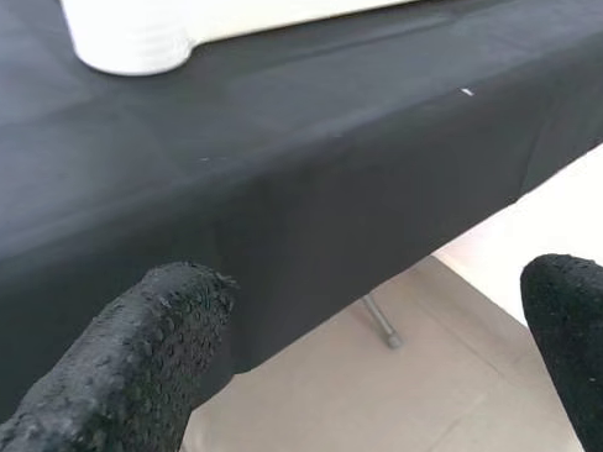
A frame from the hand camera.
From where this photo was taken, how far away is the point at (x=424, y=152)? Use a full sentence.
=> Seen from the camera, the point at (x=424, y=152) lies at a depth of 267mm.
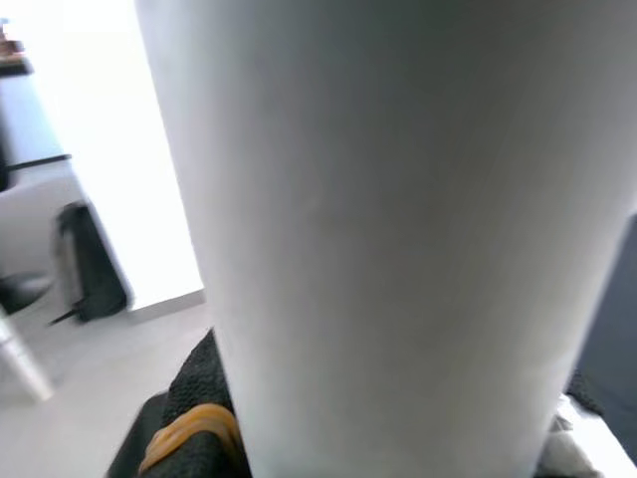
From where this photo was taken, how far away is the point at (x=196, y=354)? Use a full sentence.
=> Seen from the camera, the point at (x=196, y=354) lies at a depth of 75mm.
